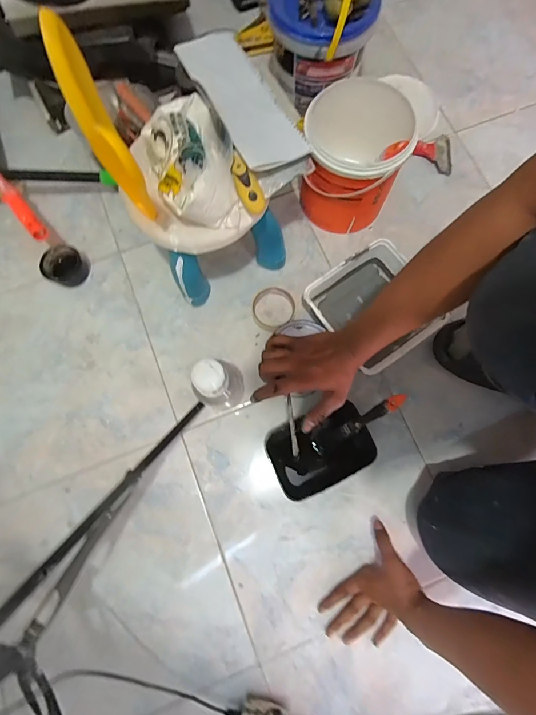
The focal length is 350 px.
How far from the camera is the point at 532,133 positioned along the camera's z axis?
2.530 ft

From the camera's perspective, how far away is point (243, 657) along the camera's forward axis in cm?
56.5

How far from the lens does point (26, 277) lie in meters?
0.704

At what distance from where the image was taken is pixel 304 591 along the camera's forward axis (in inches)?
22.92

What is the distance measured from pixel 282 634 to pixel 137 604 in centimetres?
24.3

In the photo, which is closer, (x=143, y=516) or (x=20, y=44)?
(x=143, y=516)

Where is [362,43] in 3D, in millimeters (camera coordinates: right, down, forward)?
(170, -564, 627)

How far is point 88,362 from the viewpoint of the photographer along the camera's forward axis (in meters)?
0.665

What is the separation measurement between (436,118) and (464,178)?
0.164 meters

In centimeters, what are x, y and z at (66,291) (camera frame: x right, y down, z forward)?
(-40.5, -13.3, 70.1)

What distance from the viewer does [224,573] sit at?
0.588 m

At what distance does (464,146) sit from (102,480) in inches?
39.78

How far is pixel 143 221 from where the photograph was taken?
501mm

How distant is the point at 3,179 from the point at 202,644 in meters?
0.895

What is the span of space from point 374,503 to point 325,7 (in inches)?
34.62

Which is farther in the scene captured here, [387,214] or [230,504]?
[387,214]

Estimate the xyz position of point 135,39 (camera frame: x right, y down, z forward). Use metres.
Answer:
(-0.258, -0.620, 0.682)

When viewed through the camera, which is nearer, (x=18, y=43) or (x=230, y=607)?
(x=230, y=607)

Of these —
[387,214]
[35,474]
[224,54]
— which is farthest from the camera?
[387,214]

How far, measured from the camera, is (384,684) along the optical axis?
0.558 metres

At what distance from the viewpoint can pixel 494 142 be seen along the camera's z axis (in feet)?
2.544

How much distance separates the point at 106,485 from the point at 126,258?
1.442ft

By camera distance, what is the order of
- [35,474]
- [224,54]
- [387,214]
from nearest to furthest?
[224,54] → [35,474] → [387,214]
